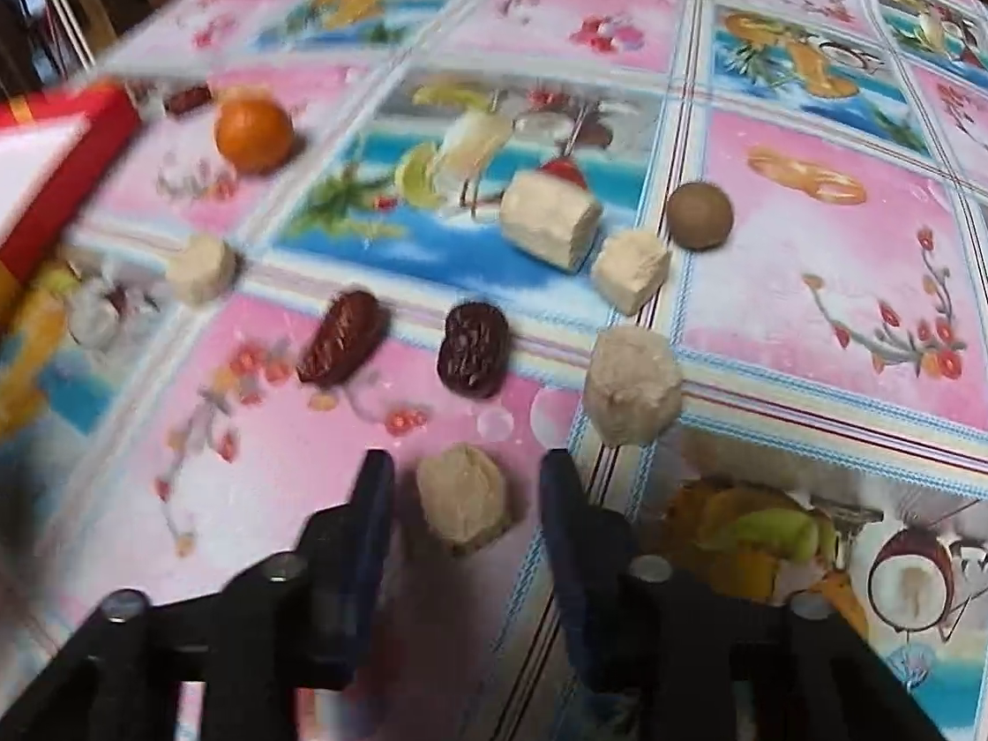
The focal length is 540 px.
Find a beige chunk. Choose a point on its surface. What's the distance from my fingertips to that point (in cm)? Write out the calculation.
Where the fingertips would meet: at (468, 480), depth ≈ 12.9 cm
Beige chunk: at (550, 217), depth ≈ 15.3 cm
Ahead = object depth - fingertip depth = 15.3 - 12.9 = 2.4 cm
Right of the fingertips ≈ 2.4 cm
Down from the fingertips ≈ -6.9 cm
Distance = sqrt(ahead^2 + right^2 + down^2) = sqrt(2.4^2 + 2.4^2 + (-6.9)^2) = 7.7 cm
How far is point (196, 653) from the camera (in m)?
0.060
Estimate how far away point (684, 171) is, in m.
0.188
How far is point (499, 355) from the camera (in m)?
0.141
